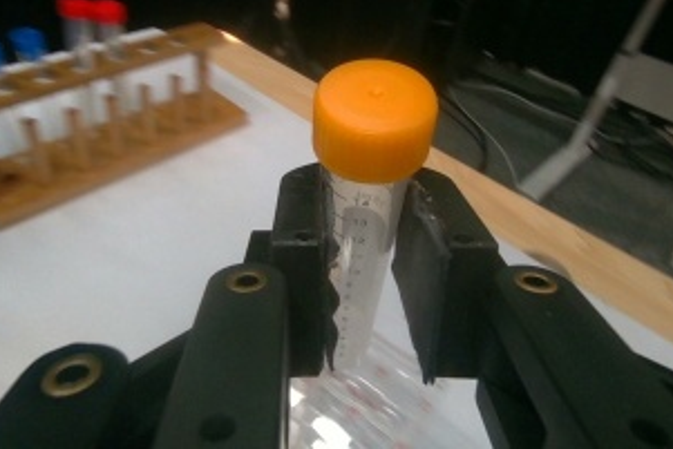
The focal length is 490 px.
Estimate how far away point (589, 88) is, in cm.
200.2
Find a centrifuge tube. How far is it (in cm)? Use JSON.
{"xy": [376, 97], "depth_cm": 7.3}
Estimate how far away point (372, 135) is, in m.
0.07
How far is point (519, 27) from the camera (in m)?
2.02
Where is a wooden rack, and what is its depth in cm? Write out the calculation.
Pixel: (21, 184)
Endpoints: (69, 56), (120, 178)
Size in pixels = √((120 - 69)² + (178 - 56)²) = 132 px
Real size ≈ 10.5 cm
Distance from the camera = focal length × real size / size in pixels = 490 × 10.5 / 132 = 39.0 cm
